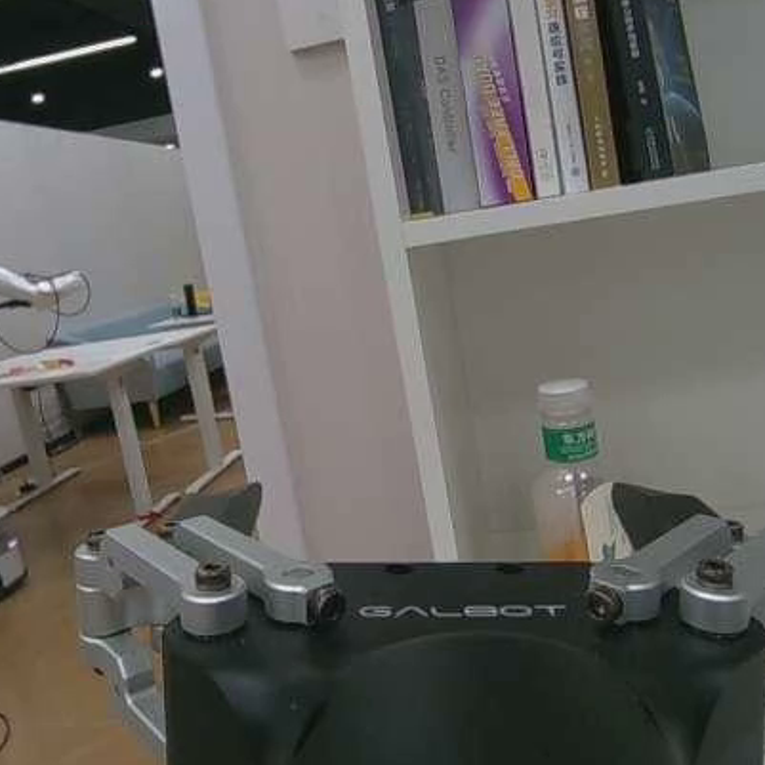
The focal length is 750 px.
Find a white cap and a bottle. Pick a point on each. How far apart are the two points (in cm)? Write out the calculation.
White cap: at (563, 399), depth ≈ 56.6 cm
Bottle: at (569, 477), depth ≈ 57.0 cm
Gap in the image plane ≈ 6.0 cm
Depth gap = 57.0 - 56.6 = 0.4 cm
Distance = √(gap in the image plane² + depth gap²) = √(6.0² + 0.4²) = 6.0 cm
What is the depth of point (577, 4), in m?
0.531
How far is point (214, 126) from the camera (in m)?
0.795
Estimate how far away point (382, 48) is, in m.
0.571
